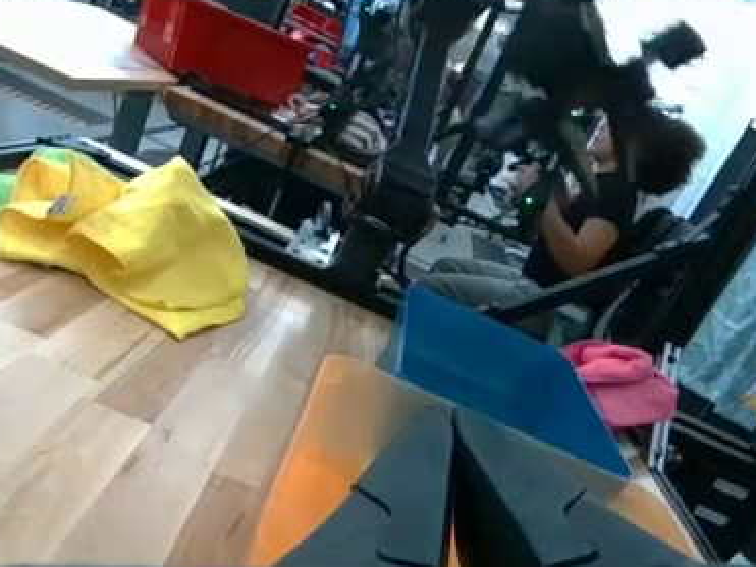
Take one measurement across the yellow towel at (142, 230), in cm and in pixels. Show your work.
Real size ≈ 21.0 cm
Opposite edges: (18, 175), (245, 277)
Apparent size = √((245 - 18)² + (277 - 175)²) = 249 px
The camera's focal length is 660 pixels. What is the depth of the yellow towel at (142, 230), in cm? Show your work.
Distance = focal length · real size / apparent size = 660 · 21.0 / 249 = 55.7 cm
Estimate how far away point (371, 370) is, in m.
0.426
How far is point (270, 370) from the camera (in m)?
0.522
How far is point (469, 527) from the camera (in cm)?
8.8
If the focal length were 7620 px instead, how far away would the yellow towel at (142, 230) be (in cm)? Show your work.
Distance = focal length · real size / apparent size = 7620 · 21.0 / 249 = 642.7 cm
